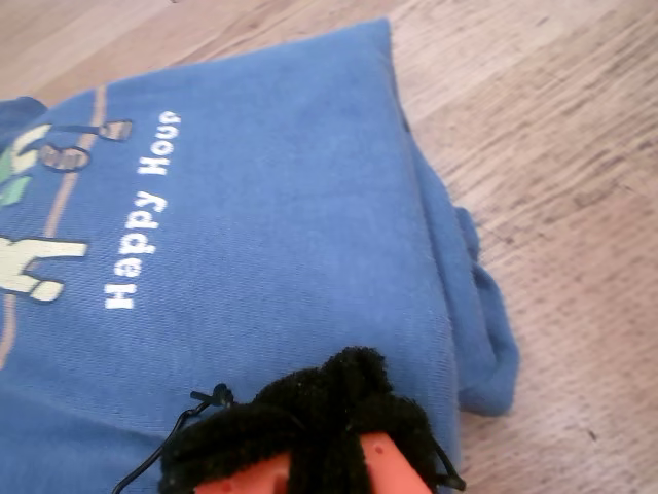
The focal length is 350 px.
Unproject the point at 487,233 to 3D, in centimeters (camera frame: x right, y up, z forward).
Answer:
(6.8, 0.5, 12.7)

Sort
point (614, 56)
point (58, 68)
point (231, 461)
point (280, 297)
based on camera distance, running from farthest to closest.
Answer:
point (58, 68)
point (614, 56)
point (280, 297)
point (231, 461)

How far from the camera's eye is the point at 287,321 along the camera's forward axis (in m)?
0.100

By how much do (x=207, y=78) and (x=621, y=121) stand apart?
6.50 inches

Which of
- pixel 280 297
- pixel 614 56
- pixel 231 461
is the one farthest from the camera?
pixel 614 56

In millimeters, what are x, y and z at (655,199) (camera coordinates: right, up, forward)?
(121, 16, 116)

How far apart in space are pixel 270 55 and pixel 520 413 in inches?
6.30

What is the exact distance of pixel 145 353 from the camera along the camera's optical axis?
0.340 feet

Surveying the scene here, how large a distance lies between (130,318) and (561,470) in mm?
133

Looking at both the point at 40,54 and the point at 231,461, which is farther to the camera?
the point at 40,54

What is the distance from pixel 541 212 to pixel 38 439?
0.600ft

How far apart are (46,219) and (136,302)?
5.6cm

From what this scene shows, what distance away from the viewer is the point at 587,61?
14.2 centimetres

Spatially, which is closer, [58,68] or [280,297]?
[280,297]

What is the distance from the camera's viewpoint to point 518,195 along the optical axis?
12.9 cm

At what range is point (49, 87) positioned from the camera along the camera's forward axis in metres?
0.256

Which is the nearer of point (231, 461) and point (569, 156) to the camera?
point (231, 461)

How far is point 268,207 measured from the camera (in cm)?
11.8

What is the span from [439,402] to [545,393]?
0.140 ft

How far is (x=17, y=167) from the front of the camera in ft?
0.480

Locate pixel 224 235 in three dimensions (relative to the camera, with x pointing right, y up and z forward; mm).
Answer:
(-25, 4, 117)

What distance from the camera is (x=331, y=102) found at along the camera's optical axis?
0.131 m

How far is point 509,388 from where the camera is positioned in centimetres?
10.1
